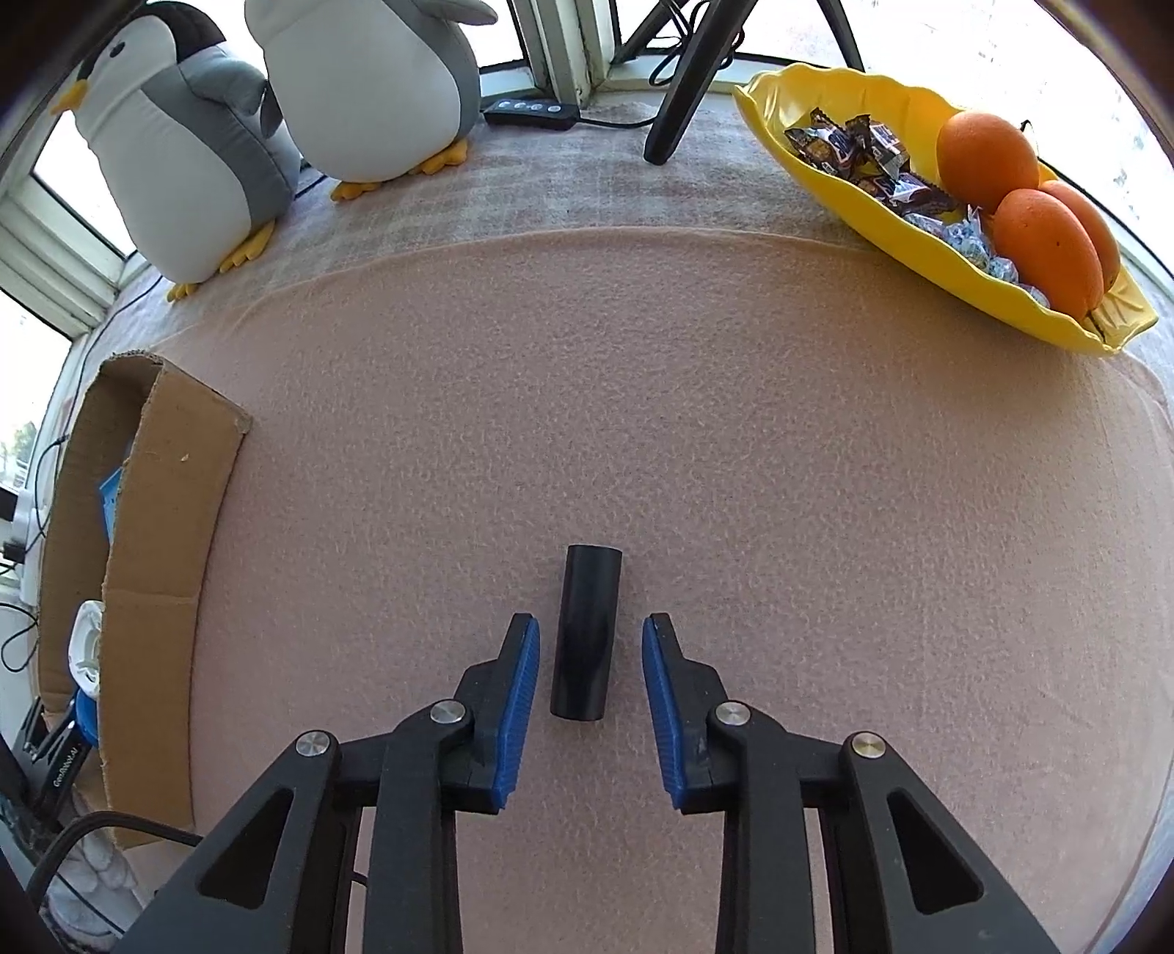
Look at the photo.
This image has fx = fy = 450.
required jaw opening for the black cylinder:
0.6 inches
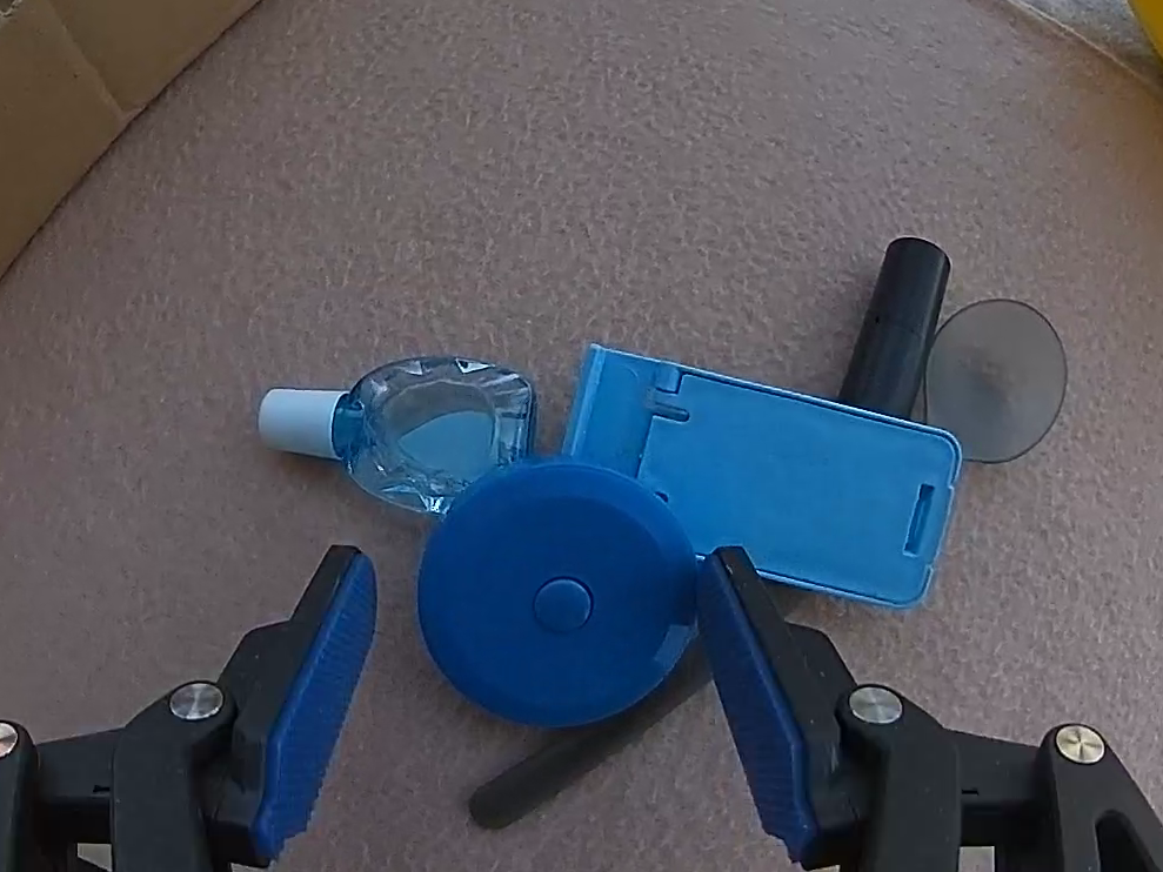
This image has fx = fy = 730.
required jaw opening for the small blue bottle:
1.1 inches
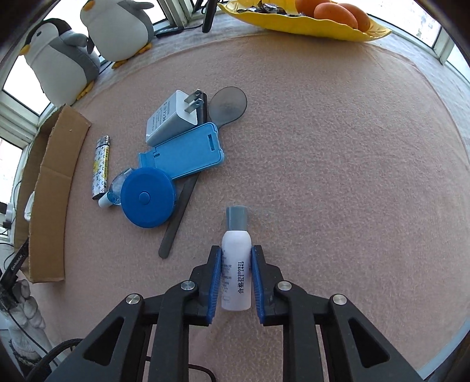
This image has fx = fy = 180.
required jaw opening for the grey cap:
0.6 inches
